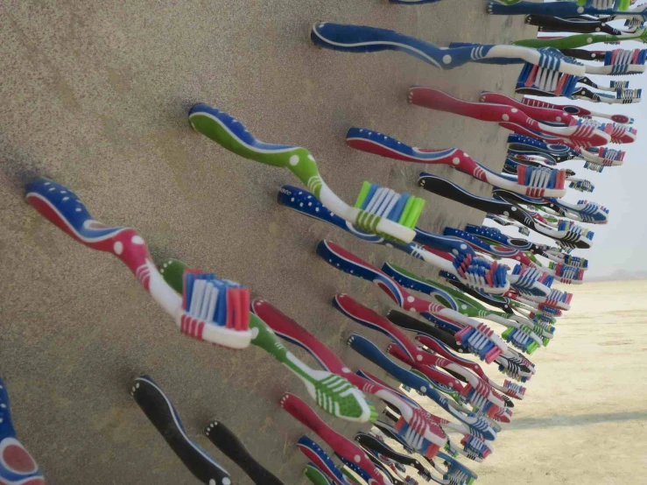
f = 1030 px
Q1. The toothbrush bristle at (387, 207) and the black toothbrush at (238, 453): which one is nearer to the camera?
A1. The toothbrush bristle.

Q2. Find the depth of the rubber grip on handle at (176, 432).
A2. 512 mm.

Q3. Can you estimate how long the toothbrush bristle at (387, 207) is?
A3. 31 mm.

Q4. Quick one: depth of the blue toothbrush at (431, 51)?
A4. 581 mm.

